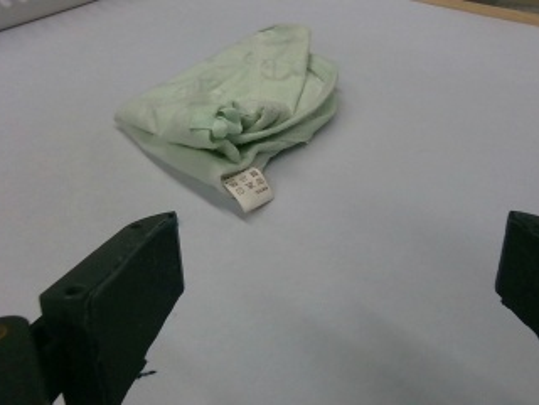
Picture-wise, does getting the small white care label to the pale green cloth at (246, 105) require moving it down or up? up
width of the small white care label less than 4.1 centimeters? Yes.
